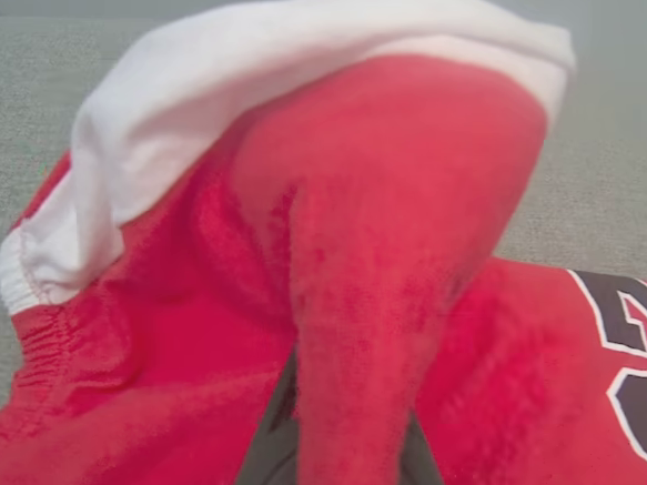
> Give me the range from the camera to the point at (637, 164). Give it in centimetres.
~25.9 centimetres
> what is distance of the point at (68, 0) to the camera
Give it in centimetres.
~57.7 centimetres
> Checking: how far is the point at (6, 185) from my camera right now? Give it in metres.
~0.245 metres
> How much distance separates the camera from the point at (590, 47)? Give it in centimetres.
~56.2 centimetres
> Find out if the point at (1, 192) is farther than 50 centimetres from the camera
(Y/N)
N
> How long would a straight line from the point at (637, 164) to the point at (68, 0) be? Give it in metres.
~0.552 metres
